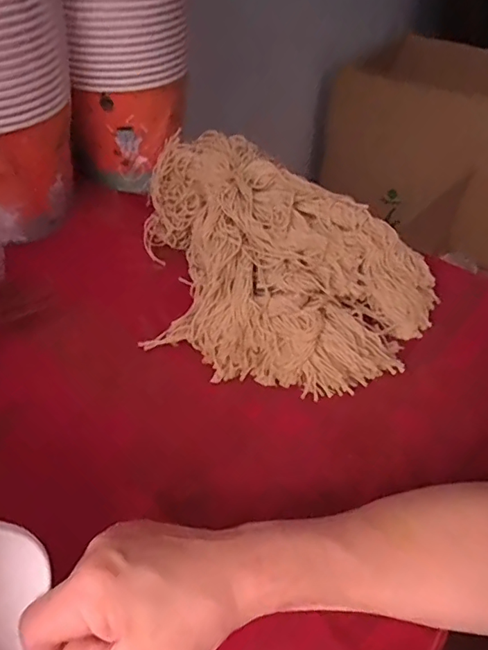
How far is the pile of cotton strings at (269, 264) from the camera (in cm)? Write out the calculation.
Endpoints: (150, 257), (424, 259)
Real size ≈ 27.1 cm
Size in pixels = √((424 − 150)² + (259 − 257)²) = 274 px
Focal length ≈ 510 px
Depth = focal length × real size ÷ size in pixels = 510 × 27.1 ÷ 274 = 50.4 cm
